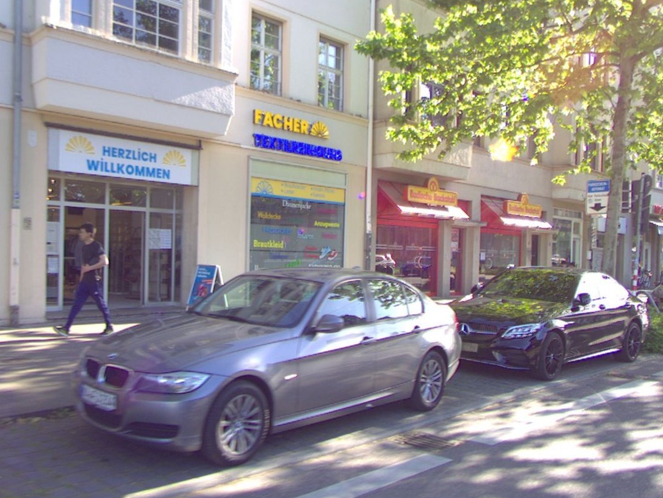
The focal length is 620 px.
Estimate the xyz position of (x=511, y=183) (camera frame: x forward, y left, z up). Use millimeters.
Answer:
(23720, -6312, 2231)

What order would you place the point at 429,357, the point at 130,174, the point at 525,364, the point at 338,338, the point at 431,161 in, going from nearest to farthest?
the point at 338,338 < the point at 429,357 < the point at 525,364 < the point at 130,174 < the point at 431,161

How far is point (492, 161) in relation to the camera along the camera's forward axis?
2125 cm

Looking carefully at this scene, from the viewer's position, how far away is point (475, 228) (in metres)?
22.1

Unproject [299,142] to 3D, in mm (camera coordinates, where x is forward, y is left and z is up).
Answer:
(15369, 818, 2489)

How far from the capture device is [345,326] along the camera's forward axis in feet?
18.3

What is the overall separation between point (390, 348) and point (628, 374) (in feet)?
16.3

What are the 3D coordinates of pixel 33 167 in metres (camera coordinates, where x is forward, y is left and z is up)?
(10.42, 5.28, 1.41)

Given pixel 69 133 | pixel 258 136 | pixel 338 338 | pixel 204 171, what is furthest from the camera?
pixel 258 136

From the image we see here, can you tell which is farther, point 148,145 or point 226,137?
point 226,137

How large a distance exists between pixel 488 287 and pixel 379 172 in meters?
8.06

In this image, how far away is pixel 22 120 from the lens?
33.7 ft

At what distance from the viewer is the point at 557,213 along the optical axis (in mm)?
26918

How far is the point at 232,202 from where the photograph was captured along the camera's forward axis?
13.9 m

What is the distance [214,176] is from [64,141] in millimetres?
3553

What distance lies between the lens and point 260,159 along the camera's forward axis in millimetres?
14453

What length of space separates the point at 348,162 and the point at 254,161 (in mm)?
3450

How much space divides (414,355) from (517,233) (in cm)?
2002

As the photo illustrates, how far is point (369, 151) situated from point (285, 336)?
12953 mm

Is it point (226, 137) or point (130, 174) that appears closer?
point (130, 174)

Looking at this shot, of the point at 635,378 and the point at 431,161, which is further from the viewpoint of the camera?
the point at 431,161

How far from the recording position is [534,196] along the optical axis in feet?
82.8

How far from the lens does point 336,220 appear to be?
1663cm
